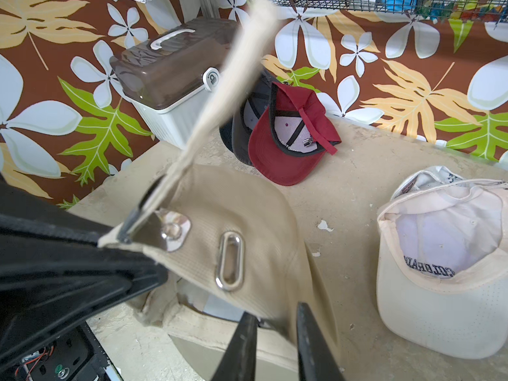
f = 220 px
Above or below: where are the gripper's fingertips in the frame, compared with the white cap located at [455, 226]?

below

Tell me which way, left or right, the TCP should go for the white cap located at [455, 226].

right

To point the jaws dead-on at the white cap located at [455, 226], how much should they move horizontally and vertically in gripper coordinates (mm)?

316 mm to the right, 134 mm down

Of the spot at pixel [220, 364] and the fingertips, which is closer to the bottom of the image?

the spot at pixel [220, 364]

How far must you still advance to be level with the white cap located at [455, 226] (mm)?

261 mm

